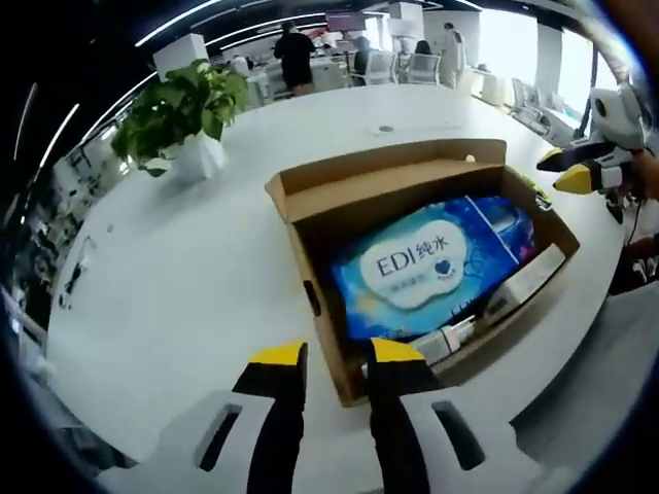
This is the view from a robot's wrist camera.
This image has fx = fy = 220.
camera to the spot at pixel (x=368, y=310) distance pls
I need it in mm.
Around 191 mm.

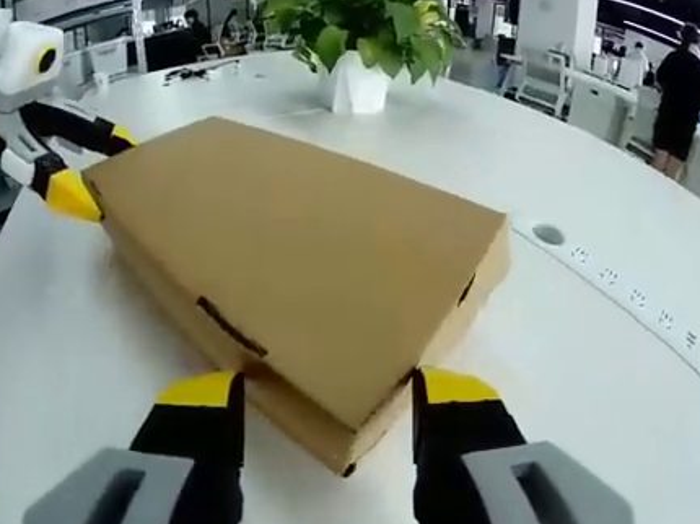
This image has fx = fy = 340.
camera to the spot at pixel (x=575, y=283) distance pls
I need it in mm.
Around 276 mm.

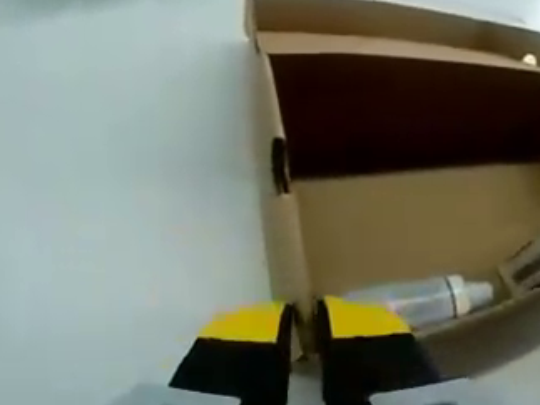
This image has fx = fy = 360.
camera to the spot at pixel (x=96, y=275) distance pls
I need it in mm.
Around 200 mm.

